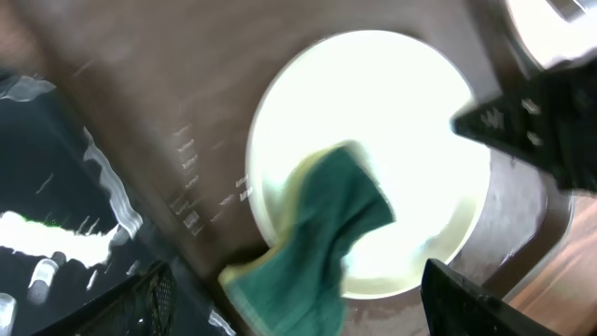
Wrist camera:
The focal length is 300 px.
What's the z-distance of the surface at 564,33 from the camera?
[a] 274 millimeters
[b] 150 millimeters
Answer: [a]
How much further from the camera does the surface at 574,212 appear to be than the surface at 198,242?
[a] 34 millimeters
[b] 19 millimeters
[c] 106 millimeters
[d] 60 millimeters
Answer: [c]
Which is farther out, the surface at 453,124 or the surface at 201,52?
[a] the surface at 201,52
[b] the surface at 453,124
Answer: [b]
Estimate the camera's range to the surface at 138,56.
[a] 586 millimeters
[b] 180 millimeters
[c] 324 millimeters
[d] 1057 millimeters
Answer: [b]
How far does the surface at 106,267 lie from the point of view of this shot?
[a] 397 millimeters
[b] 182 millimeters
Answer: [b]
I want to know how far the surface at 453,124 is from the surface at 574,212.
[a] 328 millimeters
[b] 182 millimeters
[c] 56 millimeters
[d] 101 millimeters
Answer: [b]
